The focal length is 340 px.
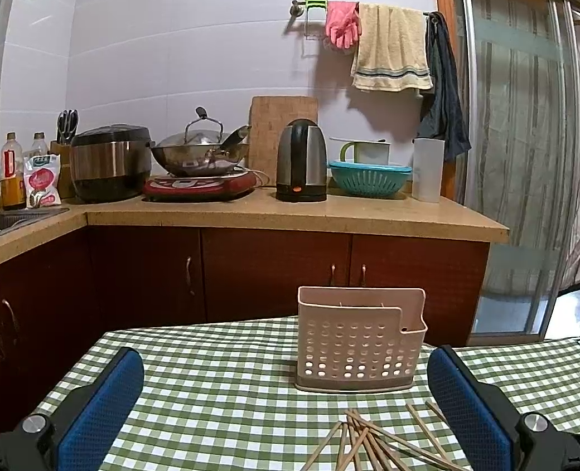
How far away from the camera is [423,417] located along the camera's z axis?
1.340 feet

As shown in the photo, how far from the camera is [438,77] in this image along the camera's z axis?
111.2 cm

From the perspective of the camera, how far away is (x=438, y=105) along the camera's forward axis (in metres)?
1.136

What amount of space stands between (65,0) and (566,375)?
2.277 metres

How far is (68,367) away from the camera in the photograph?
744mm

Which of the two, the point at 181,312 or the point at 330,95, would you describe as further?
the point at 330,95

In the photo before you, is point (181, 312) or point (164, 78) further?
point (164, 78)

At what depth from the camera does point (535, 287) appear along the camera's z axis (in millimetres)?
1583

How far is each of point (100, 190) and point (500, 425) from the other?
3.627 ft

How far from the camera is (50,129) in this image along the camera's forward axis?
126.8 centimetres

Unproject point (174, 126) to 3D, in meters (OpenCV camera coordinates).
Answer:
(-0.479, -0.460, 1.337)

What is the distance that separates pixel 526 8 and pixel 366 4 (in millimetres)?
1093

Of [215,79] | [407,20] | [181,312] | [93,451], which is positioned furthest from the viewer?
[215,79]

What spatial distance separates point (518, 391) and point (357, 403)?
28.2 cm

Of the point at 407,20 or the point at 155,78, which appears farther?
the point at 155,78

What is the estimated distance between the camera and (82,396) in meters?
0.075

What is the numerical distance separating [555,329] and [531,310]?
42.0cm

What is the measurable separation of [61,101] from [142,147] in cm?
77.5

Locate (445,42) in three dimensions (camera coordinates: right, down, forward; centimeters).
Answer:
(59.3, -74.9, 107.0)

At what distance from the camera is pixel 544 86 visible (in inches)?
53.26

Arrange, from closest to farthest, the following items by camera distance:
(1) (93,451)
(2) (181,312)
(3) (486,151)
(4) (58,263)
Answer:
(1) (93,451)
(4) (58,263)
(2) (181,312)
(3) (486,151)

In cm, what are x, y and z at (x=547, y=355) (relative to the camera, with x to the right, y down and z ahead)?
(51.9, 23.1, 51.6)

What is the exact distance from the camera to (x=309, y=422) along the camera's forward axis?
0.409 meters
